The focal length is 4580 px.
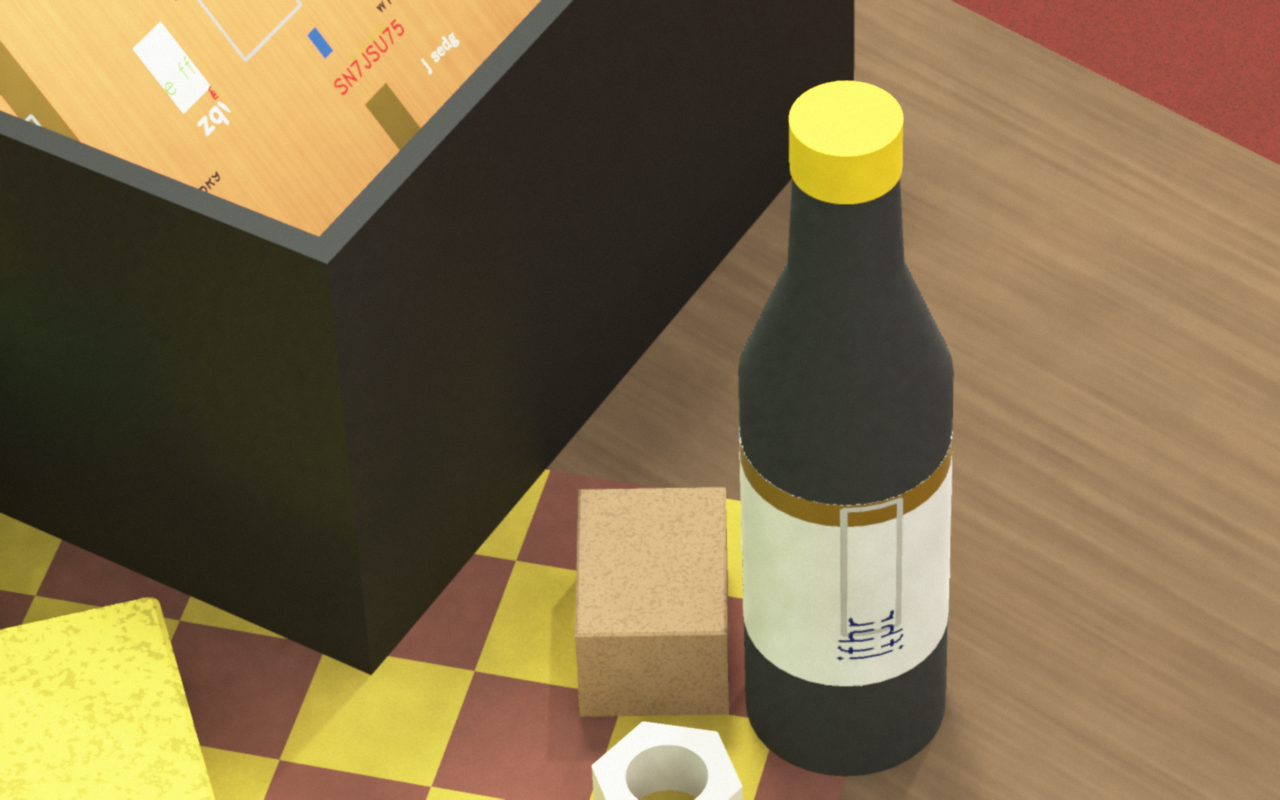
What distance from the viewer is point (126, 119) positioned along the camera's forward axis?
4.571 ft

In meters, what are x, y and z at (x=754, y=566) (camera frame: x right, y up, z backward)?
(0.033, -0.048, -1.311)

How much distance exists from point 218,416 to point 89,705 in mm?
92

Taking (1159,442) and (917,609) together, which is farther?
(1159,442)

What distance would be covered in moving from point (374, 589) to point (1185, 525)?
255mm

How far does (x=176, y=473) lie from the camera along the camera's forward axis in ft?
4.503

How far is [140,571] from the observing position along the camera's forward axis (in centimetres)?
141.8

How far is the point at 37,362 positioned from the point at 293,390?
0.102 m

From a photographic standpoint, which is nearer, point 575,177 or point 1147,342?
point 575,177

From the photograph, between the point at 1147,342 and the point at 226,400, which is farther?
the point at 1147,342

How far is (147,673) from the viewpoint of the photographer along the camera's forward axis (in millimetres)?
1341

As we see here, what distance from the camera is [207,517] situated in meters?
1.379

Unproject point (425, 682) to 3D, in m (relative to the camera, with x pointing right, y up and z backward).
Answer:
(-0.065, -0.085, -1.383)

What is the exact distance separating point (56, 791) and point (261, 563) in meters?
0.107

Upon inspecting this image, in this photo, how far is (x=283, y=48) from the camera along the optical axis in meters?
1.437

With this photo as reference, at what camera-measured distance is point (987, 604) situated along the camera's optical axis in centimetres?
139.9

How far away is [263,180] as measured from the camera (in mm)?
1421
